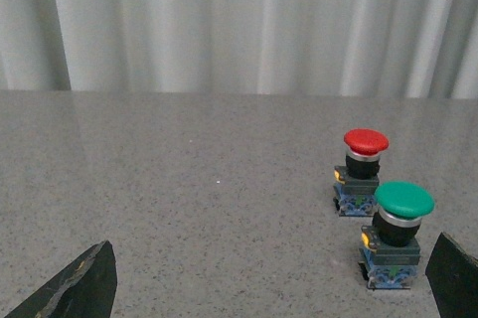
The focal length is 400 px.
### Please check if the fingers are aligned to the red button at (x=364, y=141) within 5 centimeters. Yes or no?
no

### Which direction, left or right, aligns the end effector with the green button at (x=403, y=199)?
right

### Distance from the jaw tips to the green button at (x=403, y=199) along the approach axis, in cm?
13.7 centimeters

### Would the hand remain short of the red button at (x=364, y=141) following a 50 centimeters forward move along its axis? Yes or no?
no

